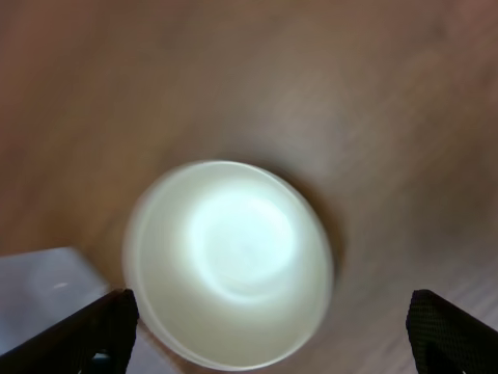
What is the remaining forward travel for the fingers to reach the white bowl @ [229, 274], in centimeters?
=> 20 cm
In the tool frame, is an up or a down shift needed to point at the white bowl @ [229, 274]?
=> down
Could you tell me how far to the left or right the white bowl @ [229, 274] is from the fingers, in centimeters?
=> 4 cm to the left
